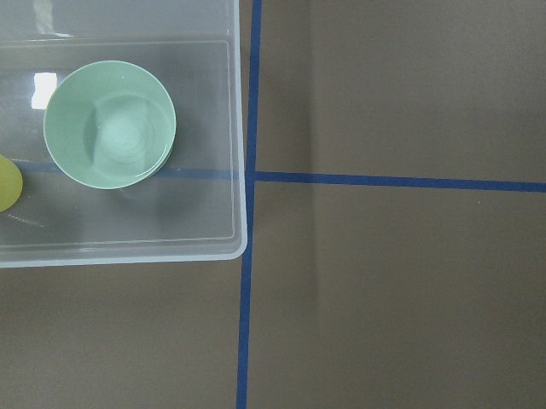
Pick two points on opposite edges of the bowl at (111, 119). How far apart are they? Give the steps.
Real span ≈ 11.9 cm
Edge pixels: (109, 60), (109, 188)
Apparent span = 188 - 60 = 128 px
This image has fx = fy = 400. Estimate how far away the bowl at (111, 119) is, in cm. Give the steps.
Distance = focal length · real span / apparent span = 400 · 11.9 / 128 = 37.2 cm
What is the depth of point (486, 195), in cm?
41.4
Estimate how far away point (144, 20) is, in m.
0.402
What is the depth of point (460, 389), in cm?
39.8
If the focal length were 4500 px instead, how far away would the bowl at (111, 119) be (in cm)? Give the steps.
Distance = focal length · real span / apparent span = 4500 · 11.9 / 128 = 418.4 cm
